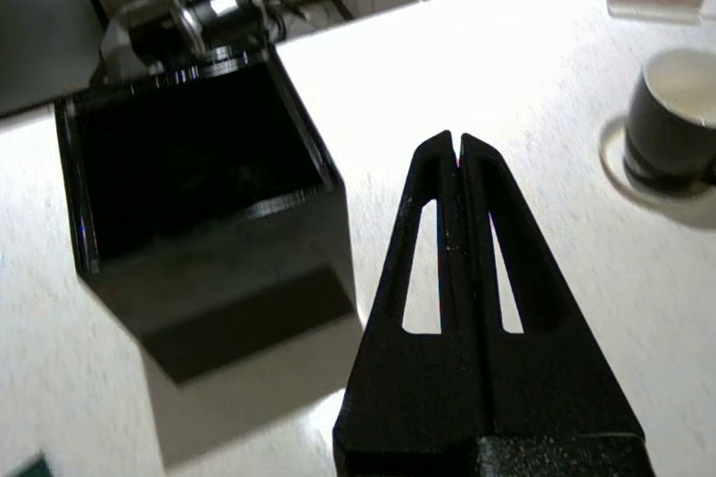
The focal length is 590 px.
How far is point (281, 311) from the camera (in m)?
0.37
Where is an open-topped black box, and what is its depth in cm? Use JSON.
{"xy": [225, 293], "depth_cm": 33.0}
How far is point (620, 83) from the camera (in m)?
0.57
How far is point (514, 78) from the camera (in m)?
0.57
